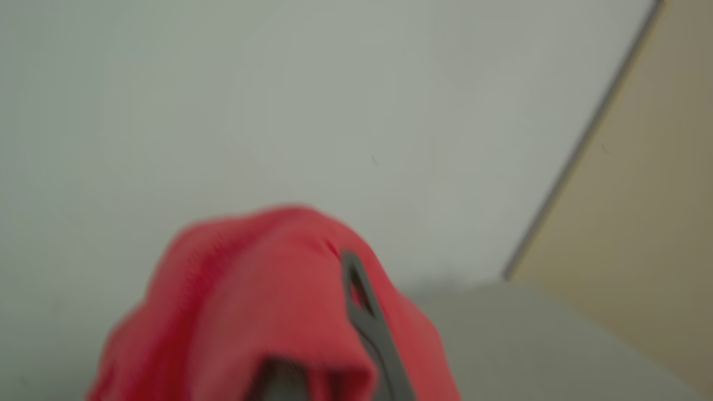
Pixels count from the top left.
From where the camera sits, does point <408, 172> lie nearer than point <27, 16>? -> No
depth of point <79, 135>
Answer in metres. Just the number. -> 0.271
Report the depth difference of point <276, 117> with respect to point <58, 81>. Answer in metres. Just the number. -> 0.117
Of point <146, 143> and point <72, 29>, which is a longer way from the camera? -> point <146, 143>
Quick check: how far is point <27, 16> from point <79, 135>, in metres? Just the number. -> 0.085
